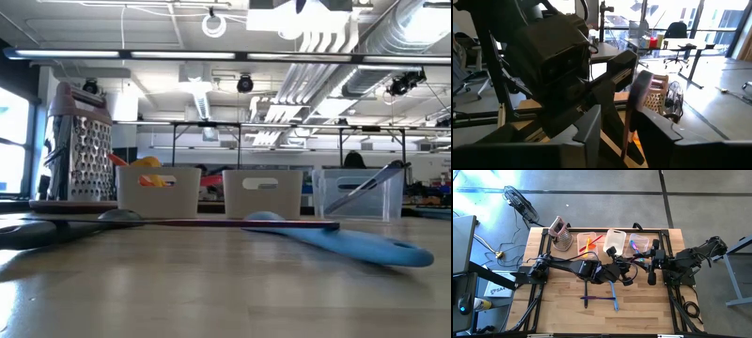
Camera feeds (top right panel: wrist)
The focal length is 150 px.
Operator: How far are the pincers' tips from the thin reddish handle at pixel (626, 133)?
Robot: 0.019 m
